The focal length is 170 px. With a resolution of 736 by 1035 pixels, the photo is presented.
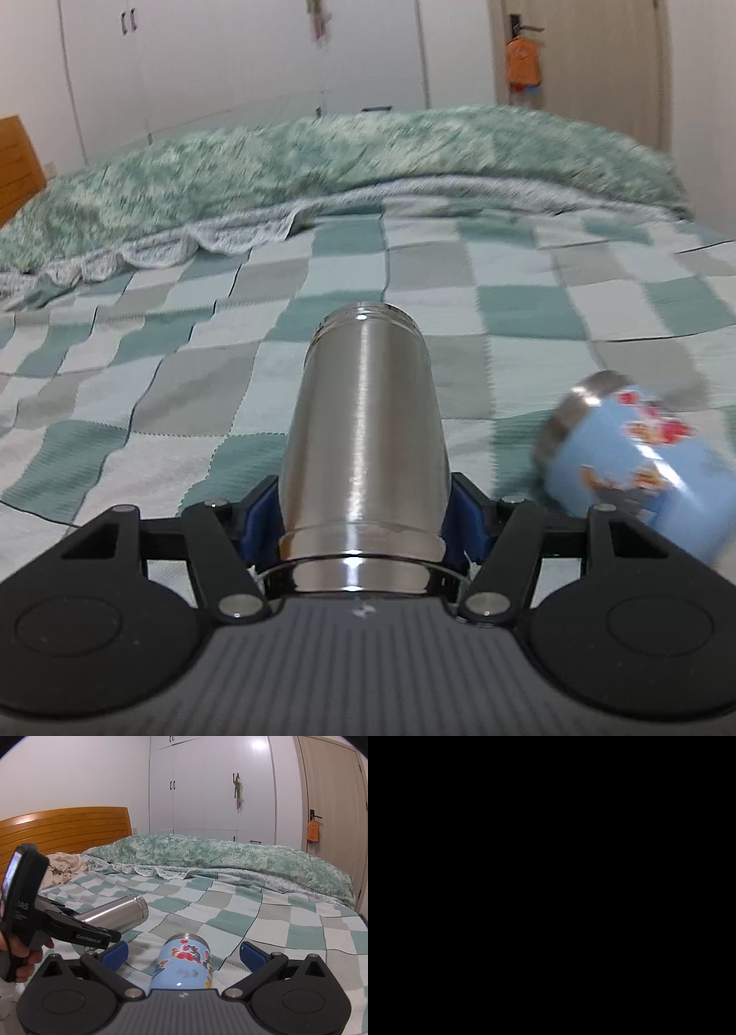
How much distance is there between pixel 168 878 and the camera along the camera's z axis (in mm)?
762

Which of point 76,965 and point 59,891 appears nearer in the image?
point 76,965

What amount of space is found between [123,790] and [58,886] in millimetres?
1660

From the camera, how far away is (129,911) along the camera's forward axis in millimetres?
269

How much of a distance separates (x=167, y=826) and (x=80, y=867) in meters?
1.485

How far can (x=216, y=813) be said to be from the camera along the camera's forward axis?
1.777 metres

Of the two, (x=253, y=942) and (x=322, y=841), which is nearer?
(x=253, y=942)

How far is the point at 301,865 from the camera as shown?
1.952 feet

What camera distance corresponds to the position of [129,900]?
0.920 ft

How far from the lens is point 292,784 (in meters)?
1.197

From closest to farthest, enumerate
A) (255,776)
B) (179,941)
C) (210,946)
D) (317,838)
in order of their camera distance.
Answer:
(179,941)
(210,946)
(317,838)
(255,776)

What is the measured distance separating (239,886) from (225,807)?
1.485 m

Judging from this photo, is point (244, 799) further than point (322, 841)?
Yes

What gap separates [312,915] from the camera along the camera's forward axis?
399 mm

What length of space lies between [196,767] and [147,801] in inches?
35.00

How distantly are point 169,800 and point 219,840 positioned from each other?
158.6cm

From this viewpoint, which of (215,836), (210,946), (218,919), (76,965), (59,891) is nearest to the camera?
(76,965)

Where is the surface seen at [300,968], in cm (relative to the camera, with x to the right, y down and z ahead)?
(5.6, 3.3, 6.5)

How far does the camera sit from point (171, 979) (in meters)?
0.178

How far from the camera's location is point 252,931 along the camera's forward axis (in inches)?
14.86

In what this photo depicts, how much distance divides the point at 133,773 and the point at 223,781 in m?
1.221

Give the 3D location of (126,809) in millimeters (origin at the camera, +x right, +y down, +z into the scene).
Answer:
(-741, -1157, 1839)

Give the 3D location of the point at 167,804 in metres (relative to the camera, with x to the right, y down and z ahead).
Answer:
(-0.242, -1.321, 2.037)
